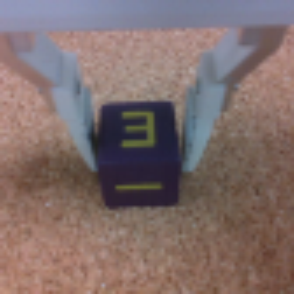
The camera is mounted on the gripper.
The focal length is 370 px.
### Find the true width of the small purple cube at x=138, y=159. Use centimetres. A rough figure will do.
3 cm

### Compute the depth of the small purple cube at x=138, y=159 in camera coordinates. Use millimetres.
149 mm

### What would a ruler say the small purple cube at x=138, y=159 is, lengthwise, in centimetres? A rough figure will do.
5 cm

